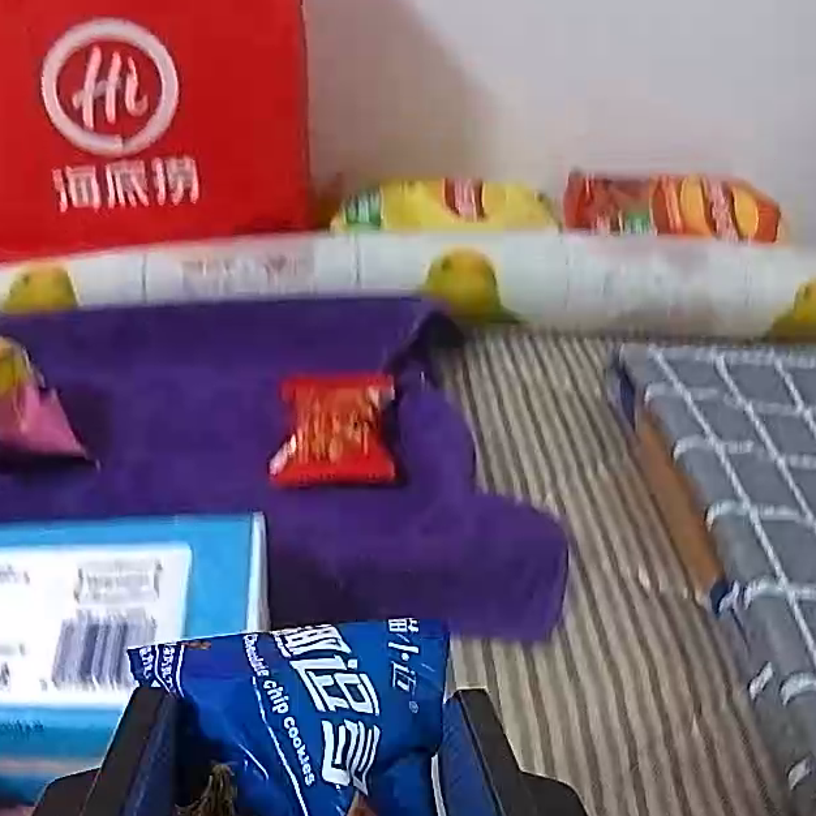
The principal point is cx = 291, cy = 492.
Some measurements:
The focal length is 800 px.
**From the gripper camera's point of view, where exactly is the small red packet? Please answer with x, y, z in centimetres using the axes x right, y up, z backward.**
(1.3, 3.5, -37.2)

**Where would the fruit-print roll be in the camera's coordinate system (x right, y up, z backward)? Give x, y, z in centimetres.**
(-0.8, 13.0, -44.6)

